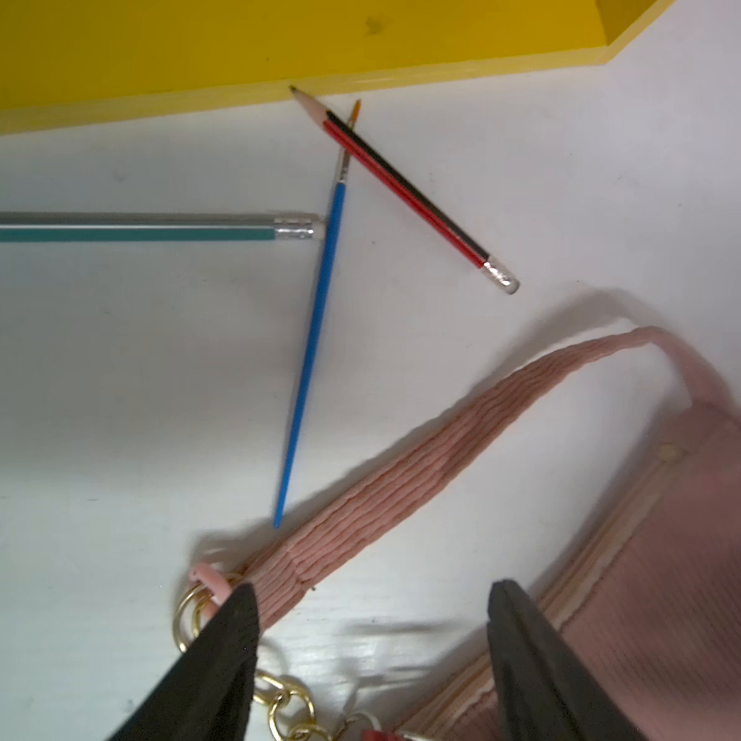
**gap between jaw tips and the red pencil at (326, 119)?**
Approx. 6 inches

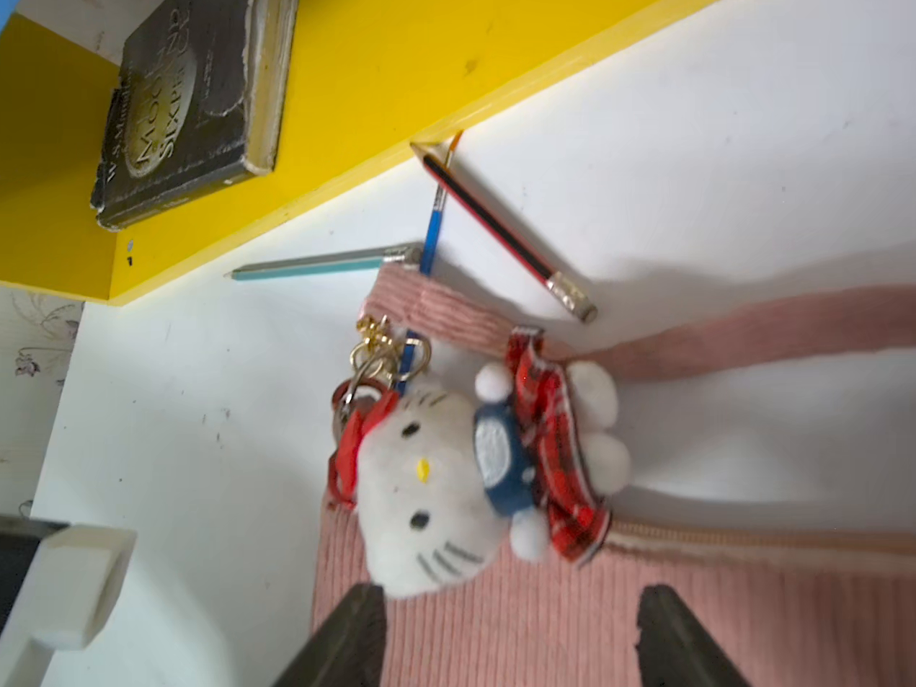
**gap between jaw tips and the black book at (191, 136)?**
Approx. 13 inches

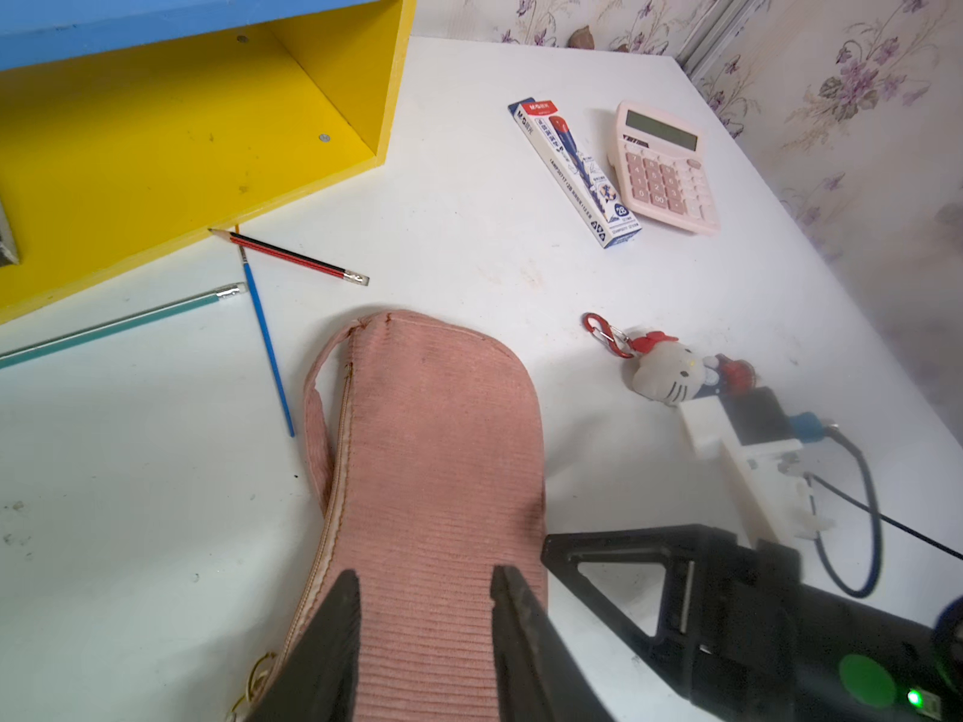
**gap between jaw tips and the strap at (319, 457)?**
Approx. 7 inches

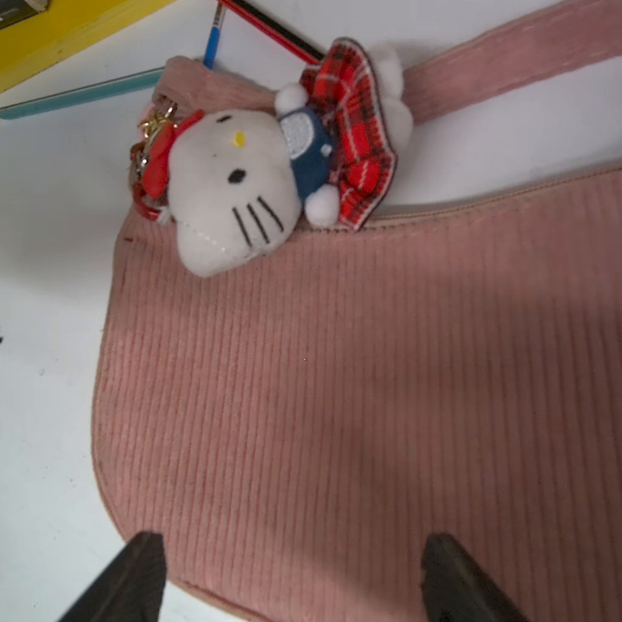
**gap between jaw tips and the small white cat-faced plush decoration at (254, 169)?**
Approx. 4 inches

